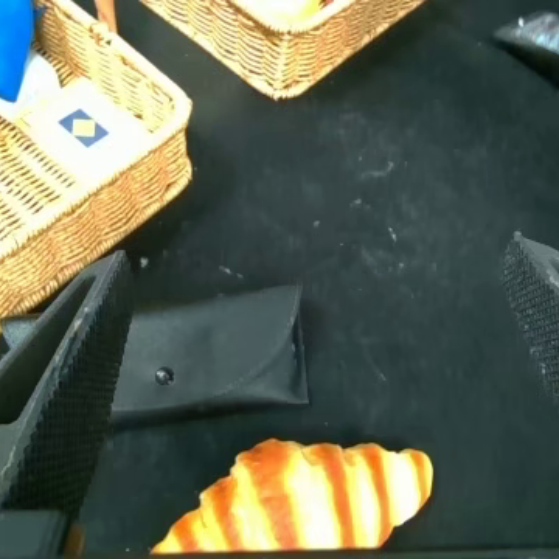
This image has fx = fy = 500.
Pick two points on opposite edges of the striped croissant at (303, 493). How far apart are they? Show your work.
Physical span ≈ 12.2 cm
Endpoints: (201, 496), (429, 491)
Span in the image = sqrt((429 - 201)^2 + (496 - 491)^2) = 228 px
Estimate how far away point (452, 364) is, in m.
0.327
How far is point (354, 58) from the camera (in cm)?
45.3
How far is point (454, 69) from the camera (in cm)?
46.1
